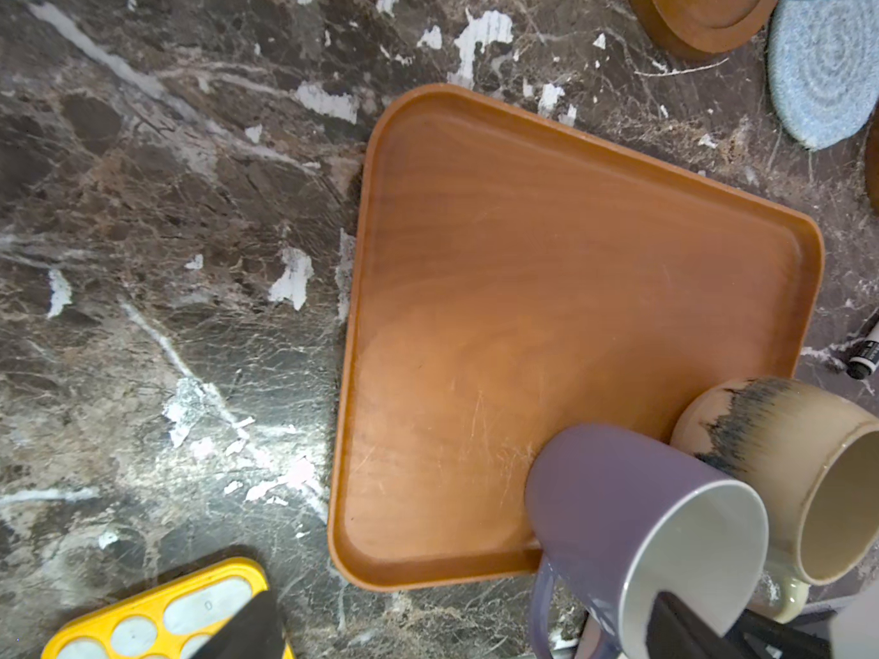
With respect to the gripper, is the lavender cup located at (626, 519) located on the left or on the right?
Answer: right
Exercise: find the lateral displacement from the fingertips to the beige cup located at (793, 473). Use meters.
Answer: 0.158 metres to the right
What's the distance to the lavender cup located at (626, 519) from the camera position (meters)?
Answer: approx. 0.178 metres
